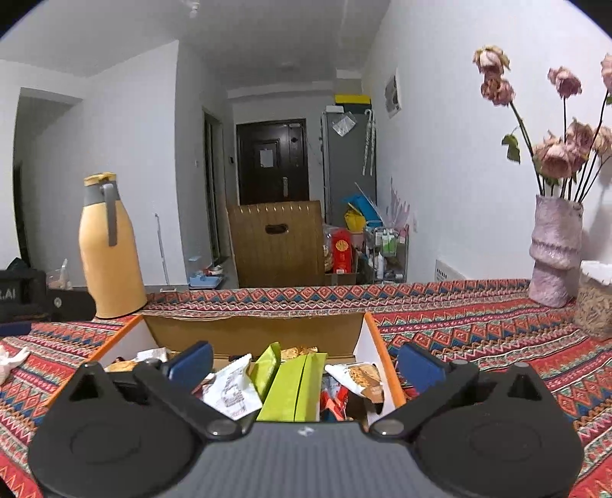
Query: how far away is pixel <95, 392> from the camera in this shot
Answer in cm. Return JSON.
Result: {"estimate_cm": 6.9}
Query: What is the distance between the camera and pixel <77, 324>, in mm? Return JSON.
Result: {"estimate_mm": 471}
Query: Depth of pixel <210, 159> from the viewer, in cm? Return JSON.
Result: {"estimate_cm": 343.0}
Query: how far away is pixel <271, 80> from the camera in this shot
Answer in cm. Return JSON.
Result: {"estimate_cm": 357.0}
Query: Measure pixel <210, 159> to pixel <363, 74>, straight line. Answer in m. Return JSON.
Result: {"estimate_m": 2.267}
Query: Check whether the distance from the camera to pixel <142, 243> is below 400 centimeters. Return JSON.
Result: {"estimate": true}
